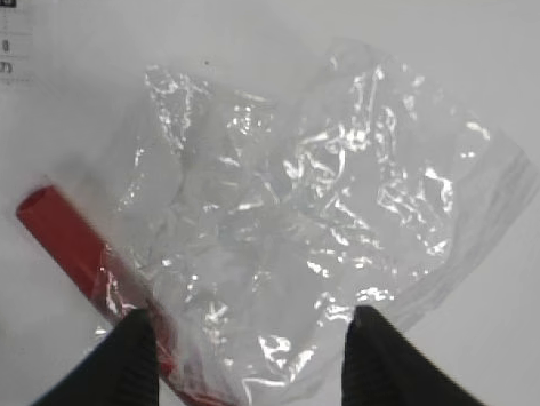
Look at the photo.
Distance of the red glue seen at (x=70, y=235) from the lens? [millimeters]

153 mm

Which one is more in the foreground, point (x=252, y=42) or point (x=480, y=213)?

point (x=252, y=42)

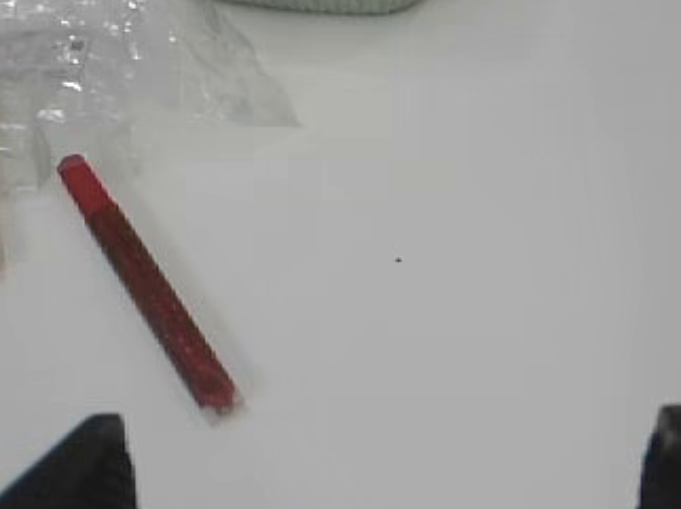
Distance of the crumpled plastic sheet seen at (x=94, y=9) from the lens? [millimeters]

485 mm

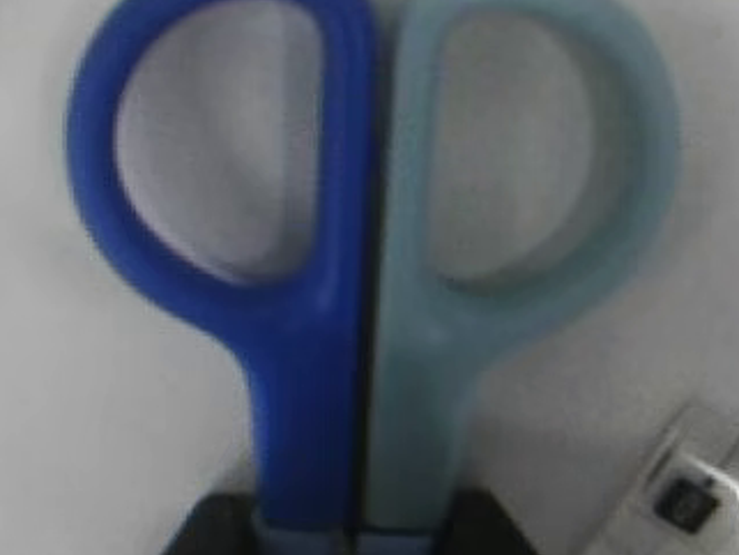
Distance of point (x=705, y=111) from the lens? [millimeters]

104 mm

